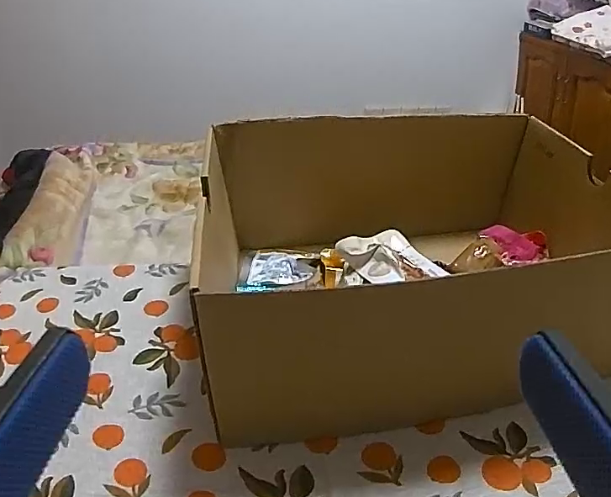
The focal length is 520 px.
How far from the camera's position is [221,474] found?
28.0 cm

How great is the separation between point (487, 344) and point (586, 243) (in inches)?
6.73

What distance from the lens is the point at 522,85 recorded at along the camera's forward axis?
218.8 centimetres

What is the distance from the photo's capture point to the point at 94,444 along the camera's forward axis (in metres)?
0.290

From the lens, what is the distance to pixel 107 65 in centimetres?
192.7

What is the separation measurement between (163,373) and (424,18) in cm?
208.8

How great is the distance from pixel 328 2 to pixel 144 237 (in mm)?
1405

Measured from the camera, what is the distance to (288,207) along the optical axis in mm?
467

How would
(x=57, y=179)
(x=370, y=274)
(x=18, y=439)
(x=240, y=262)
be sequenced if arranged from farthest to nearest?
1. (x=57, y=179)
2. (x=240, y=262)
3. (x=370, y=274)
4. (x=18, y=439)

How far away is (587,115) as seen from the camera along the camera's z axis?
174.5cm

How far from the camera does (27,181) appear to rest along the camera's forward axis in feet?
3.415

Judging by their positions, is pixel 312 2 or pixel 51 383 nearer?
pixel 51 383

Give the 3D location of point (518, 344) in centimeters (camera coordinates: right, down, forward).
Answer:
(12.2, 5.8, 27.8)

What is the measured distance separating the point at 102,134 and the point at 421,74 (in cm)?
143.6

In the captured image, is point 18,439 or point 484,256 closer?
point 18,439

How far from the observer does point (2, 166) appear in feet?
6.767

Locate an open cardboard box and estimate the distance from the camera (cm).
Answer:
[428, 347], 26.4 cm

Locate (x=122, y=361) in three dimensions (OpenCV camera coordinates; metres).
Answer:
(-0.132, 0.085, 0.356)
